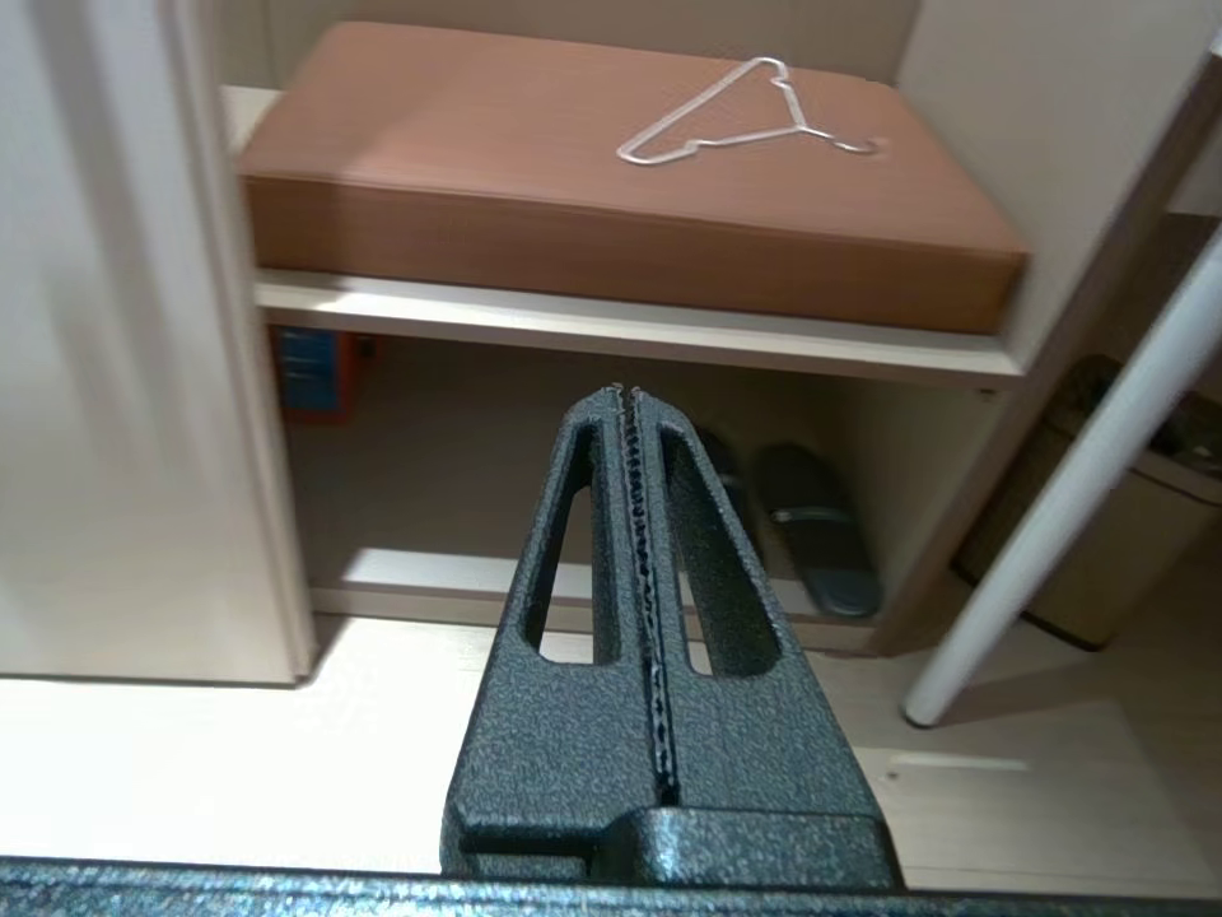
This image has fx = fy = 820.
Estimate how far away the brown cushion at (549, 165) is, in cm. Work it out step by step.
True size ≈ 65.1 cm
Opposite edges: (252, 137), (996, 208)
Size in the image = √((996 − 252)² + (208 − 137)²) = 747 px
Depth = focal length × true size / size in the image = 820 × 65.1 / 747 = 71.5 cm
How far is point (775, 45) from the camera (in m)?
0.98
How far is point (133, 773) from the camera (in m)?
0.79
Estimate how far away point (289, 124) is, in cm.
71.8
